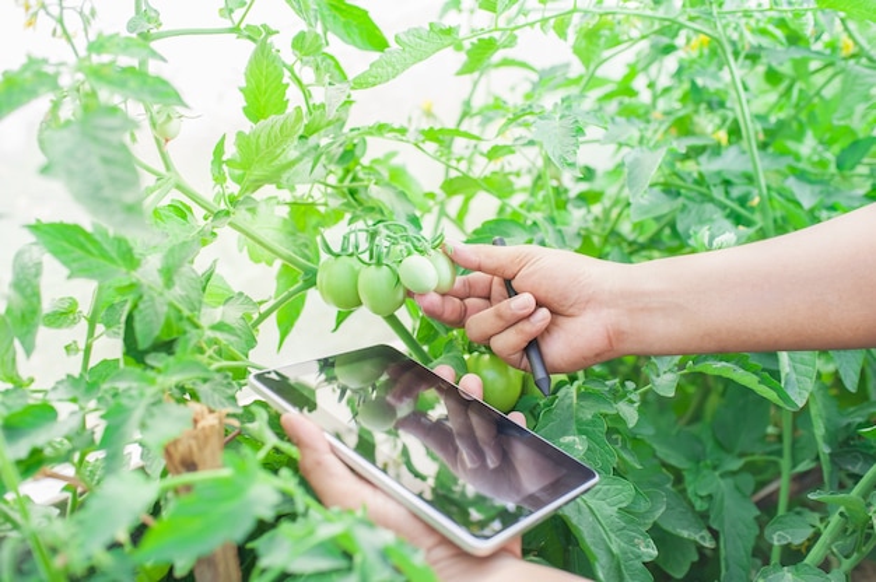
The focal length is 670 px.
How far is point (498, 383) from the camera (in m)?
0.699
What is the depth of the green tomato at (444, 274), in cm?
66.0
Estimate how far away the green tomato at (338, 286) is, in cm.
64.2
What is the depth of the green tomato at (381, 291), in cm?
62.7
